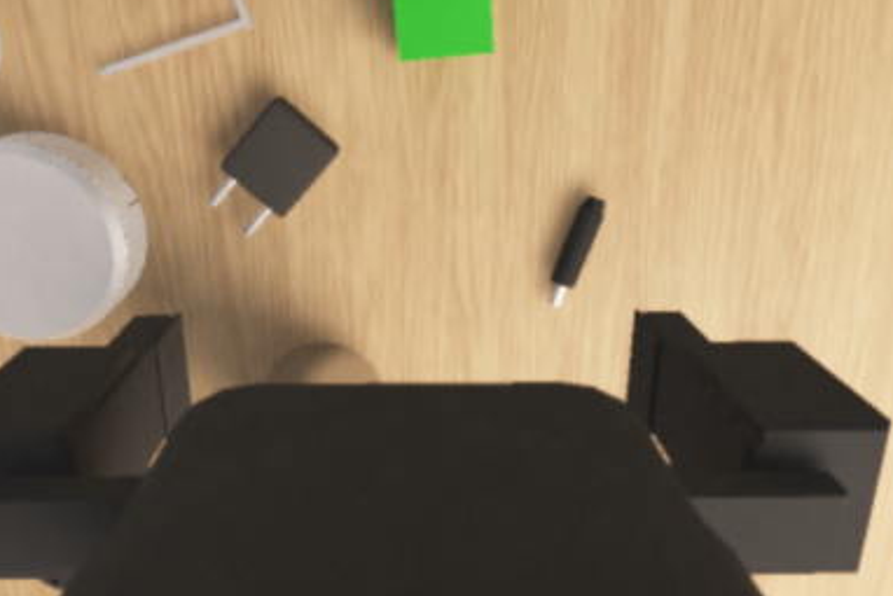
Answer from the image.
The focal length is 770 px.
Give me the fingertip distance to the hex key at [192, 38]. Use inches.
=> 8.4 inches.
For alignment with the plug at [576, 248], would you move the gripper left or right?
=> Right.
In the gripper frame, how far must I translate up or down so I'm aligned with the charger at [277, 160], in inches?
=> 0.5 inches up.
